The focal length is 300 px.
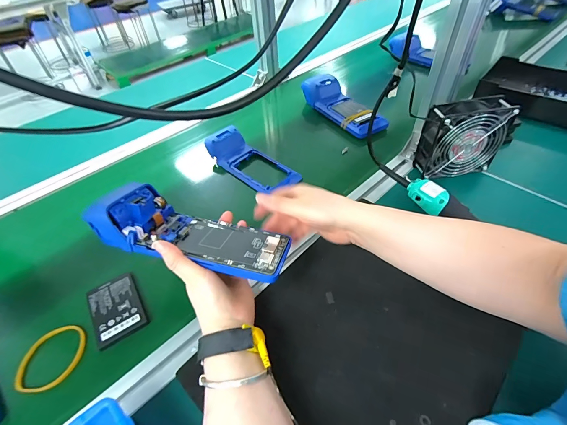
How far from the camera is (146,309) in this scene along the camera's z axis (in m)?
0.382

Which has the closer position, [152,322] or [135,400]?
[135,400]

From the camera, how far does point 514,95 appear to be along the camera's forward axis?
1.923ft

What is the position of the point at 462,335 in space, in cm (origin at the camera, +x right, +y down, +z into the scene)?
(19.2, 13.2, 32.0)

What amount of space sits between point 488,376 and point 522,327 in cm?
6.4

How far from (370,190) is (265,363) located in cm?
32.9

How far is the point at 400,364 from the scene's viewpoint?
0.312m

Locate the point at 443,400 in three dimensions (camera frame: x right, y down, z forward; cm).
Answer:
(15.3, 18.0, 28.6)

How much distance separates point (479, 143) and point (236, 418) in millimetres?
490

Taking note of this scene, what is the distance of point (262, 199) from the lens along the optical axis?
359 millimetres

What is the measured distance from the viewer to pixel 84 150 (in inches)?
31.72

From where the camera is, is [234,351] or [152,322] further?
[152,322]

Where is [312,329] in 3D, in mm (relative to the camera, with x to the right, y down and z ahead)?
(33, 132, 338)

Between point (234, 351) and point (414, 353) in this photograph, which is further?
point (414, 353)

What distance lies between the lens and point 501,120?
43.8 centimetres

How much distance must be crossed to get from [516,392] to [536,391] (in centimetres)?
1.6

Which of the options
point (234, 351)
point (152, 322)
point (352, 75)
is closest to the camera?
point (234, 351)

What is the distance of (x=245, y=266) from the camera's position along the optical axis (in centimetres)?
30.8

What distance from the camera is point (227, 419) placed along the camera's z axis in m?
0.241

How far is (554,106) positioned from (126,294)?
2.624 feet

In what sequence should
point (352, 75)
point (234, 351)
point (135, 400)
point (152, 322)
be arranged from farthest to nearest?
point (352, 75), point (152, 322), point (135, 400), point (234, 351)

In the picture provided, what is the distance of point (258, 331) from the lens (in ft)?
0.982

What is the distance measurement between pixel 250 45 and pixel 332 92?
1.409 ft
